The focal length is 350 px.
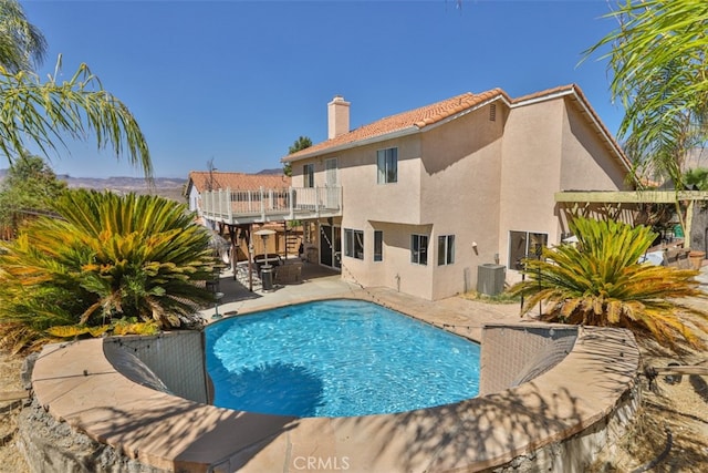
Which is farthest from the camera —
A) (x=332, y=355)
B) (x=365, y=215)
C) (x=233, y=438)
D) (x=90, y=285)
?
(x=365, y=215)

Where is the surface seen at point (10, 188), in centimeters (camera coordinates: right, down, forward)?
(-2174, -301, 2220)

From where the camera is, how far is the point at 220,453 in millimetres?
2541

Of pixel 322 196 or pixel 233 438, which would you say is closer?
pixel 233 438

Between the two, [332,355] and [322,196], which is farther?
[322,196]

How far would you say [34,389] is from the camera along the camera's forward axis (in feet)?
11.6

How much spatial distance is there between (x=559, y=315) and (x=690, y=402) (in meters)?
2.06

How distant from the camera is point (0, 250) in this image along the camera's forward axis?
8.28 meters

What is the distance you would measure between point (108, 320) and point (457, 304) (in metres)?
11.8

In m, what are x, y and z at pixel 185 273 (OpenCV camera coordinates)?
(-3.13, 0.68, 6.50)

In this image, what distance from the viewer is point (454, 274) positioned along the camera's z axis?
15180 mm

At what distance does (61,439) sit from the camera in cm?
287

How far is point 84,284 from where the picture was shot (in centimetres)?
562

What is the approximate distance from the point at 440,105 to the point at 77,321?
16.3 m

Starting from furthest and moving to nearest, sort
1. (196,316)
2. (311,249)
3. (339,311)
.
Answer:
(311,249)
(339,311)
(196,316)

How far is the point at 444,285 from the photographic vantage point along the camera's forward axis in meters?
14.9

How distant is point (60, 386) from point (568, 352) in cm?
585

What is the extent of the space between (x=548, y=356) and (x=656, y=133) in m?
3.20

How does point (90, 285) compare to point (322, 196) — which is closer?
point (90, 285)

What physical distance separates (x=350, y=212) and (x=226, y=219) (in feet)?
20.0

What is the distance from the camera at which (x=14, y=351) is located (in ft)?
16.9

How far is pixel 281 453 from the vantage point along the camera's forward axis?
8.45 feet

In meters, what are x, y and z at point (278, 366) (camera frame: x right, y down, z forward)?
(-2.18, 3.72, 10.09)
